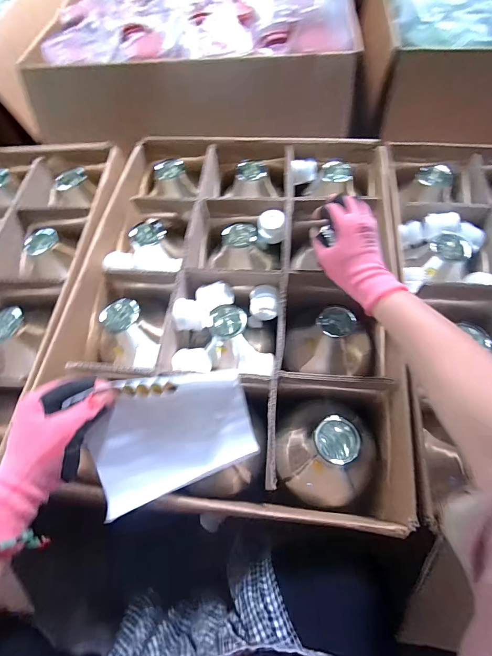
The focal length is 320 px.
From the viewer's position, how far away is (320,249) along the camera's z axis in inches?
15.15

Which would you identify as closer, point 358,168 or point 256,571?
point 256,571

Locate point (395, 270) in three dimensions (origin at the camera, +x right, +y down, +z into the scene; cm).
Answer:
(20.7, -8.0, 44.0)

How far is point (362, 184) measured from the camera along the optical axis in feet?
1.938

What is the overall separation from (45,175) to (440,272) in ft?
2.343

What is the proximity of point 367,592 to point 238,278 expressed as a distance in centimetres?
40.9

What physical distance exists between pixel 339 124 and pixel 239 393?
1.964ft

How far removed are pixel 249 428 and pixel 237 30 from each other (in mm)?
724

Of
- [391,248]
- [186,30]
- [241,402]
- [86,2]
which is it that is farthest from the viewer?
[86,2]

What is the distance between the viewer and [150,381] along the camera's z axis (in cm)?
29.2

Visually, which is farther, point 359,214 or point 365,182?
point 365,182

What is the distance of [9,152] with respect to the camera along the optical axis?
62.0 centimetres

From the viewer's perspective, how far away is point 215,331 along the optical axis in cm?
42.9

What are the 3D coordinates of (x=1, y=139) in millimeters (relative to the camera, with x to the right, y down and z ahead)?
(-554, -428, 721)

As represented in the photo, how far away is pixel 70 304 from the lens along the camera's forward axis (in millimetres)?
445

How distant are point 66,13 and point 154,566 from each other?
116.9 cm

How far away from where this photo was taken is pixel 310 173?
0.578 meters

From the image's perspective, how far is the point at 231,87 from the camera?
65.5 centimetres

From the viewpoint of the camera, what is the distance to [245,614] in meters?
0.364

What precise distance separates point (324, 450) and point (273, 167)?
0.460 metres

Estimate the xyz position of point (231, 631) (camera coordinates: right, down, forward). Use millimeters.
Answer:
(-18, 355, 373)

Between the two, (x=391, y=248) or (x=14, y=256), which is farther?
(x=14, y=256)

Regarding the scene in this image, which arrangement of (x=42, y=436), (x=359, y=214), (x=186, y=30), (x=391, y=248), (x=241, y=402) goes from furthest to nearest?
1. (x=186, y=30)
2. (x=391, y=248)
3. (x=359, y=214)
4. (x=241, y=402)
5. (x=42, y=436)
